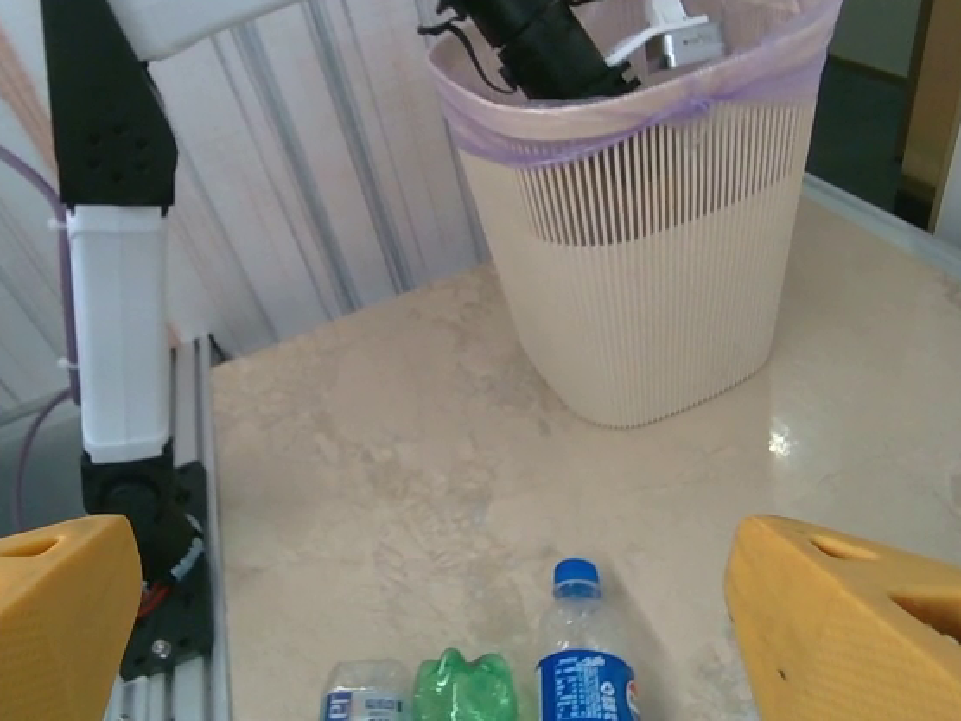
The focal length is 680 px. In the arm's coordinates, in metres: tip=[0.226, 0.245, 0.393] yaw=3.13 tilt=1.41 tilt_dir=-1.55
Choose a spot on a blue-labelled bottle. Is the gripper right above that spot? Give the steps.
Blue-labelled bottle: at (588, 678)
Where the gripper would land: below the picture
Offset right in the picture: about 0.022 m
Offset up in the picture: about 0.126 m
Picture right, in the arm's axes = (cos(yaw), sin(yaw)) = (cos(3.13), sin(3.13)) = (-1.000, 0.012)
Picture up, in the arm's axes = (-sin(yaw), cos(yaw)) = (-0.012, -1.000)
Move = offset right * picture right + offset up * picture up = 0.022 * (-1.000, 0.012) + 0.126 * (-0.012, -1.000) = (-0.024, -0.126) m
New position = tip + move = (0.226, 0.245) + (-0.024, -0.126) = (0.202, 0.119) m
Length of the move = sqrt((-0.024)^2 + (-0.126)^2) = 0.128 m
Lined up (within 0.02 m)? 0.128 >= 0.02, so no
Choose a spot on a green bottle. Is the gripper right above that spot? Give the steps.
Green bottle: at (474, 690)
Where the gripper would land: below the picture
Offset right in the picture: about -0.044 m
Offset up in the picture: about 0.126 m
Picture right, in the arm's axes = (cos(yaw), sin(yaw)) = (cos(3.13), sin(3.13)) = (-1.000, 0.012)
Picture up, in the arm's axes = (-sin(yaw), cos(yaw)) = (-0.012, -1.000)
Move = offset right * picture right + offset up * picture up = -0.044 * (-1.000, 0.012) + 0.126 * (-0.012, -1.000) = (0.042, -0.127) m
New position = tip + move = (0.226, 0.245) + (0.042, -0.127) = (0.268, 0.118) m
Length of the move = sqrt(0.042^2 + (-0.127)^2) = 0.134 m
Lined up (within 0.02 m)? 0.134 >= 0.02, so no
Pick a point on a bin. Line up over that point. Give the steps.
Bin: at (654, 237)
Where the gripper would land: below the picture
Offset right in the picture: about 0.111 m
Offset up in the picture: about 0.334 m
Picture right, in the arm's axes = (cos(yaw), sin(yaw)) = (cos(3.13), sin(3.13)) = (-1.000, 0.012)
Picture up, in the arm's axes = (-sin(yaw), cos(yaw)) = (-0.012, -1.000)
Move = offset right * picture right + offset up * picture up = 0.111 * (-1.000, 0.012) + 0.334 * (-0.012, -1.000) = (-0.115, -0.333) m
New position = tip + move = (0.226, 0.245) + (-0.115, -0.333) = (0.111, -0.088) m
Length of the move = sqrt((-0.115)^2 + (-0.333)^2) = 0.352 m
Lined up before the move (within 0.02 m)? 0.352 >= 0.02, so no
